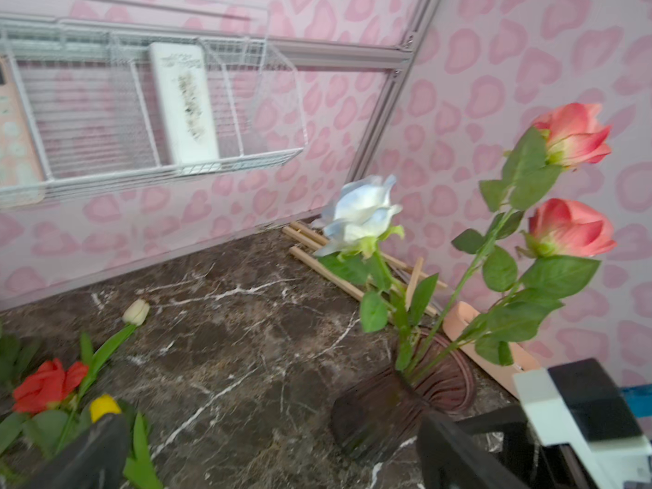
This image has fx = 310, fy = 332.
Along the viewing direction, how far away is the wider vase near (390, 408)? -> Roughly 39.5 centimeters
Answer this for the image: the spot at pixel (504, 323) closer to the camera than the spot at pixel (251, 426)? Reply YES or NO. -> YES
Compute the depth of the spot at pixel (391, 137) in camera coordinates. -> Roughly 83.5 centimeters
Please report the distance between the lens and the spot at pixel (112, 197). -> Roughly 48.3 centimeters
